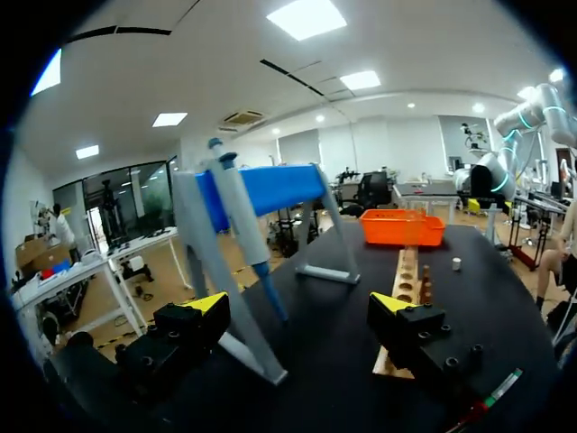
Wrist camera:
**Question:** depth from camera for the surface at x=362, y=112
In cm, please. Don't use digits.
**Answer:** Three hundred ninety-nine centimetres.

**Question:** Which is at a greater distance from the camera, the surface at x=294, y=127 or the pipette at pixel x=244, y=225?
**Answer:** The surface at x=294, y=127.

**Question:** How far does the surface at x=190, y=190 lie from the point of view of this shot, in cm? Don't use digits.
**Answer:** Seventeen centimetres.

**Question:** What's the distance to the surface at x=195, y=250 from the camera position, in cm? Don't use digits.
**Answer:** Seventeen centimetres.

**Question:** I want the one farther from the camera, the surface at x=407, y=92 or the surface at x=436, y=233.
**Answer:** The surface at x=407, y=92.

**Question:** Estimate depth: the surface at x=216, y=144. In cm, please. Don't use digits.
**Answer:** Eighteen centimetres.

**Question:** What's the straight distance from the pipette at pixel x=244, y=225 over to the surface at x=294, y=127, in cm? Don't use digits.
**Answer:** Five hundred forty-eight centimetres.

